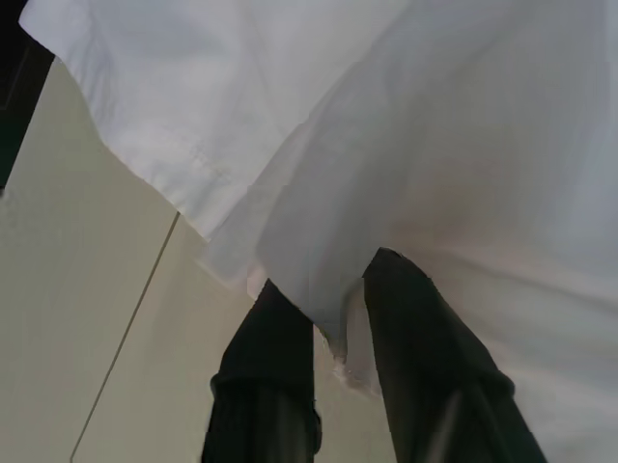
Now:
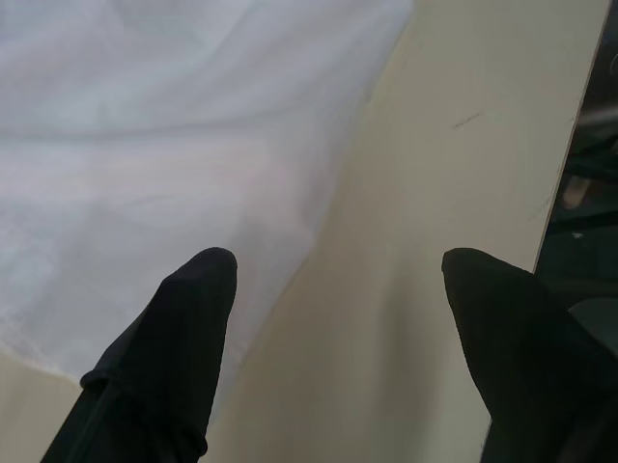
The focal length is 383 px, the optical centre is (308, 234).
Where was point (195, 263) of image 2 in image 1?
on the gripper
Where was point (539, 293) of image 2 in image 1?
on the gripper
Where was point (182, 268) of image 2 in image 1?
on the gripper
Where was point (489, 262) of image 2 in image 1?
on the gripper
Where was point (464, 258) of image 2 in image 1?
on the gripper
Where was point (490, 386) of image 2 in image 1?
on the gripper
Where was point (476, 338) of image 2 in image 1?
on the gripper
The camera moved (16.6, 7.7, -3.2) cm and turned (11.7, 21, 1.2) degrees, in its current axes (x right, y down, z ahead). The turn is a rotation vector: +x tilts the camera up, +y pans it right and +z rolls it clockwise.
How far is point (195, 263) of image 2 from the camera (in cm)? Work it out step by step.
In image 1: it moves with the camera, so can't triangulate
Estimated depth ≈ 8.9 cm
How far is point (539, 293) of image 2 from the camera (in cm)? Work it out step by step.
In image 1: it moves with the camera, so can't triangulate
Estimated depth ≈ 7.2 cm
